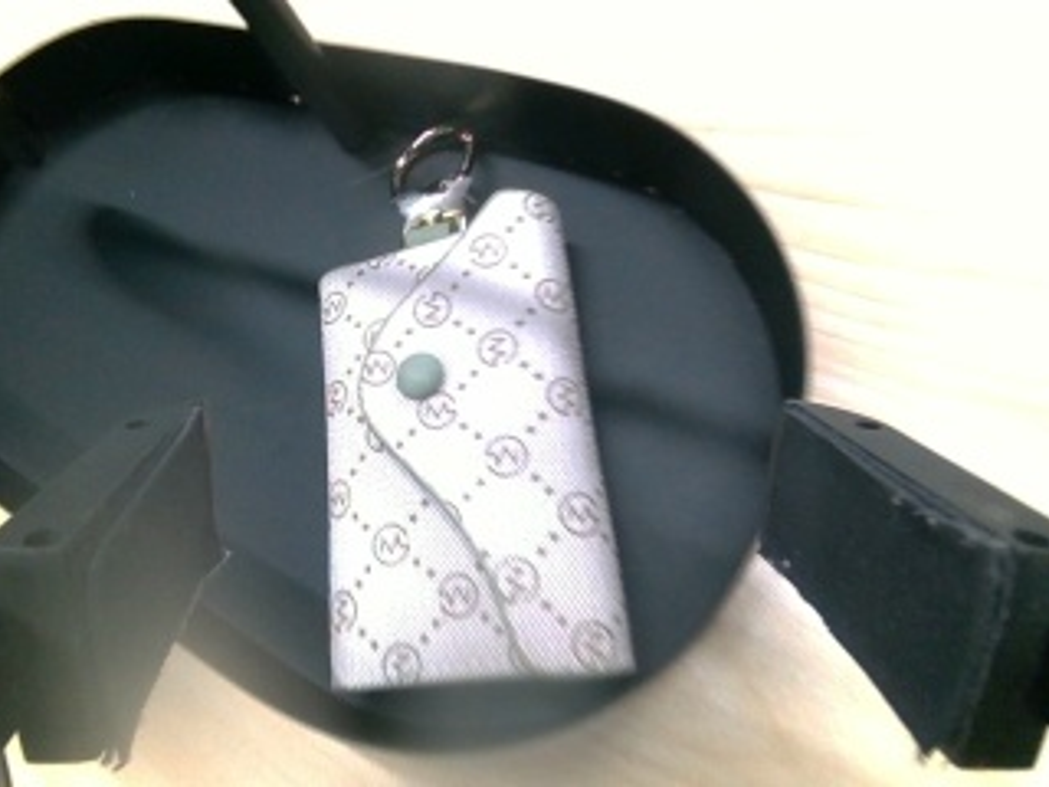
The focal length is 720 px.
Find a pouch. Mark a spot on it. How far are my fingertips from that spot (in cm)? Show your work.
Where the fingertips would meet: at (481, 434), depth ~ 11.2 cm
Pouch: at (470, 444), depth ~ 14.5 cm
Forward = object depth - fingertip depth = 14.5 - 11.2 = 3.3 cm
Right of the fingertips ~ 0.0 cm
Down from the fingertips ~ 0.4 cm
Total distance = sqrt(forward**2 + right**2 + down**2) = sqrt(3.3**2 + 0.0**2 + 0.4**2) = 3.3 cm
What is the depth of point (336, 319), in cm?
17.6
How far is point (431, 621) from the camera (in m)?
0.143
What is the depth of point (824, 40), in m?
0.180
